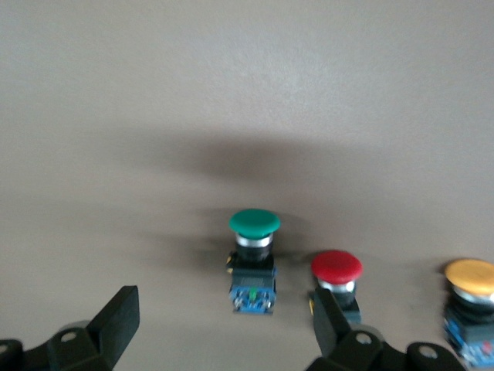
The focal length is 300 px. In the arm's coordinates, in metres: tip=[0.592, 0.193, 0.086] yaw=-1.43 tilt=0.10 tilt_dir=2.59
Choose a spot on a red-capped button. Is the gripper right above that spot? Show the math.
Red-capped button: at (336, 277)
Spot straight below the gripper: (239, 248)
Offset right in the image ≈ 0.074 m
Offset up in the image ≈ -0.021 m
Image right, in the arm's axes = (cos(yaw), sin(yaw)) = (cos(-1.43), sin(-1.43)) = (0.140, -0.990)
Image up, in the arm's axes = (-sin(yaw), cos(yaw)) = (0.990, 0.140)
Move = offset right · image right + offset up · image up = 0.074 · (0.140, -0.990) + (-0.021) · (0.990, 0.140) = (-0.010, -0.076) m
Goal = tip + move = (0.592, 0.193) + (-0.010, -0.076) = (0.582, 0.117) m
Length of the move = √((-0.010)² + (-0.076)²) = 0.077 m
Lined up (within 0.02 m)? 0.077 ≥ 0.02, so no
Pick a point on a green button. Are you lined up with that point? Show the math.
Green button: at (253, 263)
Spot straight below the gripper: (239, 248)
Offset right in the image ≈ 0.011 m
Offset up in the image ≈ -0.012 m
Image right, in the arm's axes = (cos(yaw), sin(yaw)) = (cos(-1.43), sin(-1.43)) = (0.140, -0.990)
Image up, in the arm's axes = (-sin(yaw), cos(yaw)) = (0.990, 0.140)
Move = offset right · image right + offset up · image up = 0.011 · (0.140, -0.990) + (-0.012) · (0.990, 0.140) = (-0.010, -0.013) m
Goal = tip + move = (0.592, 0.193) + (-0.010, -0.013) = (0.582, 0.180) m
Length of the move = √((-0.010)² + (-0.013)²) = 0.016 m
Lined up (within 0.02 m)? 0.016 < 0.02, so yes
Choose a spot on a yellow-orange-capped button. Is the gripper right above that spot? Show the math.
Yellow-orange-capped button: at (471, 298)
Spot straight below the gripper: (239, 248)
Offset right in the image ≈ 0.177 m
Offset up in the image ≈ -0.039 m
Image right, in the arm's axes = (cos(yaw), sin(yaw)) = (cos(-1.43), sin(-1.43)) = (0.140, -0.990)
Image up, in the arm's axes = (-sin(yaw), cos(yaw)) = (0.990, 0.140)
Move = offset right · image right + offset up · image up = 0.177 · (0.140, -0.990) + (-0.039) · (0.990, 0.140) = (-0.014, -0.181) m
Goal = tip + move = (0.592, 0.193) + (-0.014, -0.181) = (0.578, 0.012) m
Length of the move = √((-0.014)² + (-0.181)²) = 0.182 m
Lined up (within 0.02 m)? 0.182 ≥ 0.02, so no
